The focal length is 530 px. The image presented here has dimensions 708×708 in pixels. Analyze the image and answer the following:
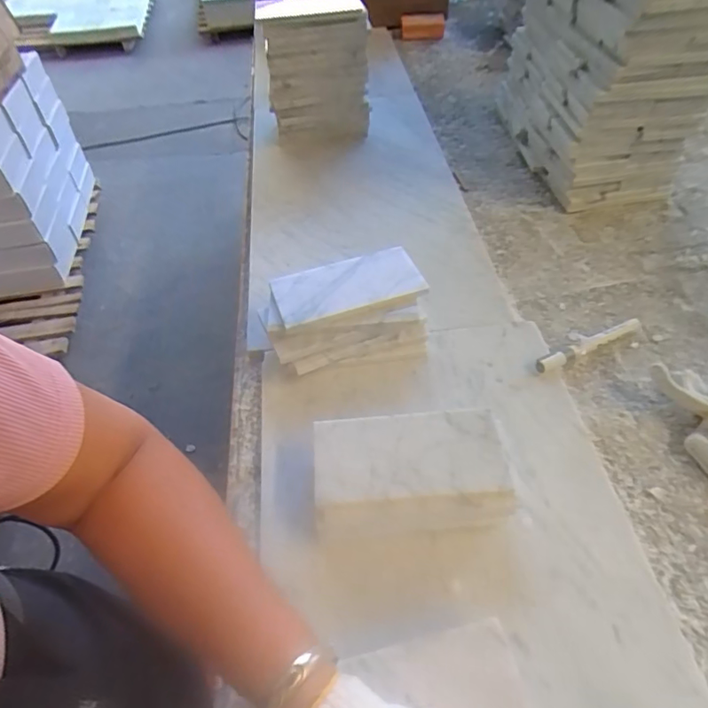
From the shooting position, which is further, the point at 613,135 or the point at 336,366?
the point at 613,135

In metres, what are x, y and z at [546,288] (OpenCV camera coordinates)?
(0.227, -0.077, 0.624)

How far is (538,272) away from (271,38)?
1.415 ft

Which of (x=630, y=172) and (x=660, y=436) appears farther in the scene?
(x=630, y=172)

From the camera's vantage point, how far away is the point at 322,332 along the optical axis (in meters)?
0.508

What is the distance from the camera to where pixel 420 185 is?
28.08 inches

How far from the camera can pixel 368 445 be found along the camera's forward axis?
42.4 centimetres

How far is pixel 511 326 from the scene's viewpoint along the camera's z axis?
0.574 metres

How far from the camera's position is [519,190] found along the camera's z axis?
744 mm

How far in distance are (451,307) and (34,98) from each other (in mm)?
1379

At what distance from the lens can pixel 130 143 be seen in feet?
6.042

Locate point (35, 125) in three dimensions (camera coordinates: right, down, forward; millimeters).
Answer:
(-836, -601, 1388)

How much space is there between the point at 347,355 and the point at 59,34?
7.253 ft

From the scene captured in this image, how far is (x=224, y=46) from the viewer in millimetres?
1877

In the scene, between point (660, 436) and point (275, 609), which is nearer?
point (275, 609)

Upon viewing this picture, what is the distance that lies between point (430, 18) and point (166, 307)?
104.7 centimetres

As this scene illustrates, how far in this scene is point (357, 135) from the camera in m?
0.776

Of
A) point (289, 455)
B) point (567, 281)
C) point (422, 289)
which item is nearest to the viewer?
point (289, 455)

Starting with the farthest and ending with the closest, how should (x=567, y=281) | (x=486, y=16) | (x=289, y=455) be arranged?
1. (x=486, y=16)
2. (x=567, y=281)
3. (x=289, y=455)

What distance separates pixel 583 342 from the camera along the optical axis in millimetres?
541

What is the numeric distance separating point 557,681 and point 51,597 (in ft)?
1.275

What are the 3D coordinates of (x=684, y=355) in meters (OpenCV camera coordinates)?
(0.348, 0.001, 0.556)

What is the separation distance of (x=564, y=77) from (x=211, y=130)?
4.720 ft
